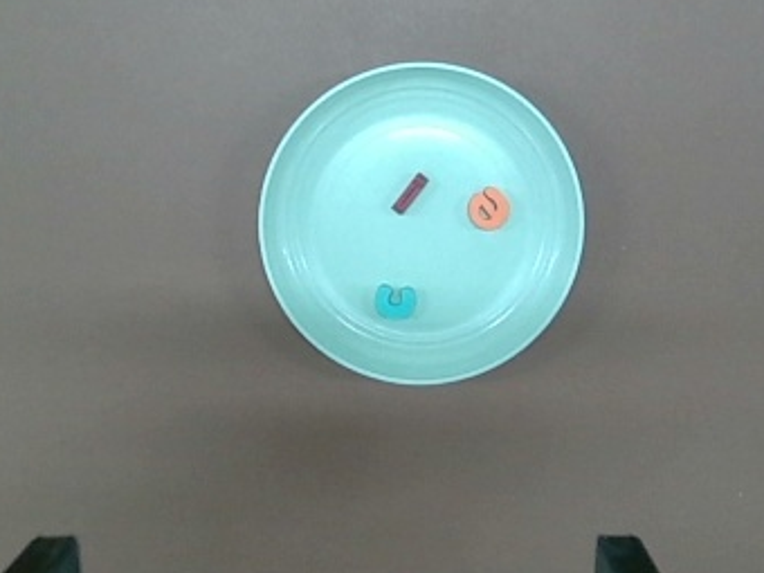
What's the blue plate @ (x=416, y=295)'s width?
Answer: My estimate is 19.7 centimeters.
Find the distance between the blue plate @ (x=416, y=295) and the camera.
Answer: It's about 55.4 centimeters away.
